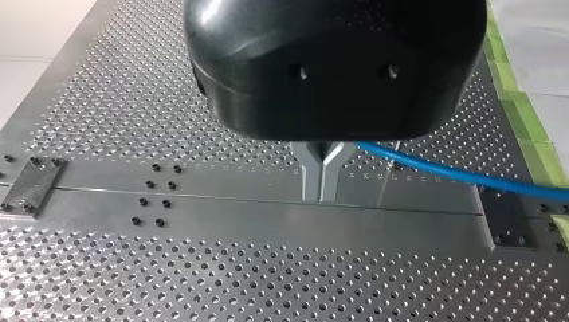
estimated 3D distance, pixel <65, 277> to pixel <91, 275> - 30 mm
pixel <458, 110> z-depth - 670 mm
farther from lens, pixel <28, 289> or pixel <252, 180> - pixel <252, 180>
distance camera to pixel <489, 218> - 529 mm
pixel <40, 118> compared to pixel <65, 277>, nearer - pixel <65, 277>
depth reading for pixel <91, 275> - 472 mm
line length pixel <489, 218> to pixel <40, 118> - 671 mm
